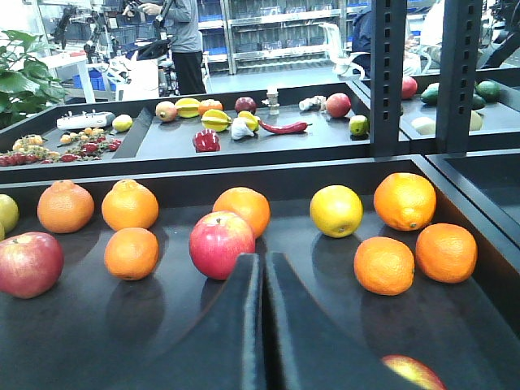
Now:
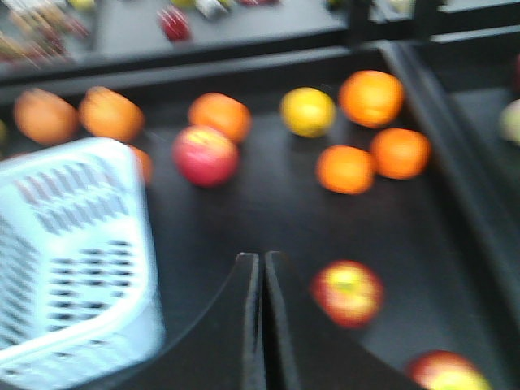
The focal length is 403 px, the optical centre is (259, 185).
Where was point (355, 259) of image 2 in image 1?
hidden
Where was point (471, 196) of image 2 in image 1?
out of view
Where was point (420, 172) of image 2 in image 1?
[473, 278]
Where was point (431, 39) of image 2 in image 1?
[464, 155]
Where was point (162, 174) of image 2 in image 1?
[171, 265]
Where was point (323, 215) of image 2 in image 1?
[359, 319]
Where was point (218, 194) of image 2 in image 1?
hidden
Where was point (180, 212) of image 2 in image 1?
[185, 306]
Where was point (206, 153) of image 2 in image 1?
[224, 236]
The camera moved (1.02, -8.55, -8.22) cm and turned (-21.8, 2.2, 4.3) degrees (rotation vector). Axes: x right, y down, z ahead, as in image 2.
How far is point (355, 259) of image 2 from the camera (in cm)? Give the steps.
Match in image 1: hidden, so can't triangulate
Depth ≈ 54.1 cm
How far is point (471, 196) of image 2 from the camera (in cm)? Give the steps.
Match in image 1: out of view, so can't triangulate
Depth ≈ 50.8 cm
